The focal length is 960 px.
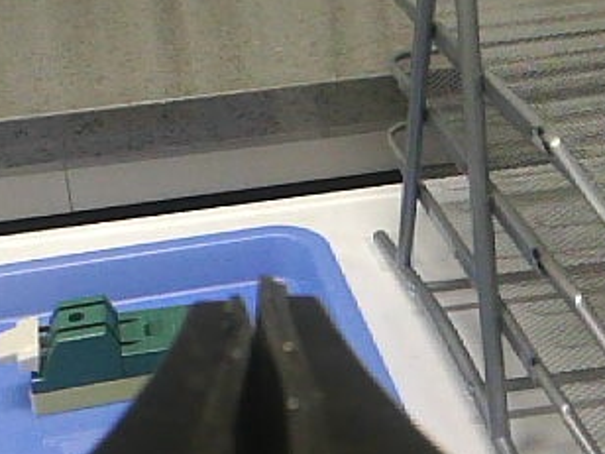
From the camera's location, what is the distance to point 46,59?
2.596 ft

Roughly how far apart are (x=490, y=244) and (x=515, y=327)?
1.67 inches

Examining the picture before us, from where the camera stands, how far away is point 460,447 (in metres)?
0.521

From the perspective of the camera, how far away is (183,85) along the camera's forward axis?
2.388ft

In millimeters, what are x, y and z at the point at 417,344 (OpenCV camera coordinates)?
(69, 70, 593)

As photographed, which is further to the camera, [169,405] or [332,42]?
[332,42]

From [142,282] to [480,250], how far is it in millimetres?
257

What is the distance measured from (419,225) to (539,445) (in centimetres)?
21.3

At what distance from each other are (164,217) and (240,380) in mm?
653

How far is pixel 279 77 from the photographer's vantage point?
73.0 centimetres

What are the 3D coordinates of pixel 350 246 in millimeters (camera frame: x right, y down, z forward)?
(34, 14, 692)

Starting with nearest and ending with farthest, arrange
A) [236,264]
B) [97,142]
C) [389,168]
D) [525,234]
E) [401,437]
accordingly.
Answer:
[401,437]
[525,234]
[236,264]
[97,142]
[389,168]

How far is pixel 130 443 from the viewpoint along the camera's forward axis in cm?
8.3

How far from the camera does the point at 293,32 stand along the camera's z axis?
2.689ft

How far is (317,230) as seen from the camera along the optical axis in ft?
2.338

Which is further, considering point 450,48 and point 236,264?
point 236,264

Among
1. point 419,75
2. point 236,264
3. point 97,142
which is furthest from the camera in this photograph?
point 97,142

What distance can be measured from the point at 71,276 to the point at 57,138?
124mm

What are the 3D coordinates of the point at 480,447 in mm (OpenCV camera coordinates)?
(92, 113, 520)

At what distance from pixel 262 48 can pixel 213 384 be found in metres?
0.715

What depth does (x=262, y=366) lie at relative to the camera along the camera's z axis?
0.106 m

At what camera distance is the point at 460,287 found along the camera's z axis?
62.0cm

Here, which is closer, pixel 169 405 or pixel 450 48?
pixel 169 405
